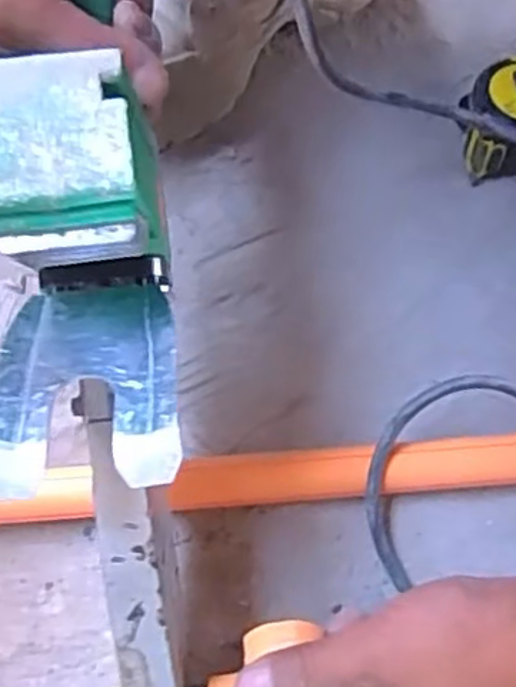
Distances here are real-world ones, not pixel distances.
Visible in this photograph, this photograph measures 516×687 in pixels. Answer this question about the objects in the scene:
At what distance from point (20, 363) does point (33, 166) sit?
64 millimetres

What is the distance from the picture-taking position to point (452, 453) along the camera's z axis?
446 mm

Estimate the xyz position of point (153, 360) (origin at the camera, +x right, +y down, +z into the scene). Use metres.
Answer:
(-0.034, 0.006, 0.283)

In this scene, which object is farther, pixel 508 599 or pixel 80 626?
pixel 80 626

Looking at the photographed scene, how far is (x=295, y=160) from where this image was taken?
55.6 cm

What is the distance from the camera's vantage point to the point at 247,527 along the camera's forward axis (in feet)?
1.394

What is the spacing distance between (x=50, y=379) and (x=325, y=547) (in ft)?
0.655

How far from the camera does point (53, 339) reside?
29.3cm

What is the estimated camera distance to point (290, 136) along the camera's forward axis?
565 mm

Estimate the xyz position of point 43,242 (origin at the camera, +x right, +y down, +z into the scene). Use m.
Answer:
(-0.067, -0.031, 0.272)

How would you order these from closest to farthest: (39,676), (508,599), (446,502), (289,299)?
(508,599), (39,676), (446,502), (289,299)

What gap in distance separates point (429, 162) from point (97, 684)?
1.216ft

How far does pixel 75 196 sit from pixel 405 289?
0.285 m

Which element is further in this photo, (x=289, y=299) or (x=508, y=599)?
(x=289, y=299)

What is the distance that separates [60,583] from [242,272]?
20.3 cm

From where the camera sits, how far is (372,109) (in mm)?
577

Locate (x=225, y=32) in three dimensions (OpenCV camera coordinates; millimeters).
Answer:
(-19, -184, 531)

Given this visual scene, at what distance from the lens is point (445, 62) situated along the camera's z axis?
0.606 metres

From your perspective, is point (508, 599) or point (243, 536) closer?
point (508, 599)

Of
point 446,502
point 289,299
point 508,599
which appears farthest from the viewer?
point 289,299

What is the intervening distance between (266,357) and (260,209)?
0.106 m

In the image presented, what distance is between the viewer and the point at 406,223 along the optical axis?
538 mm

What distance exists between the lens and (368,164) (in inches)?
22.04
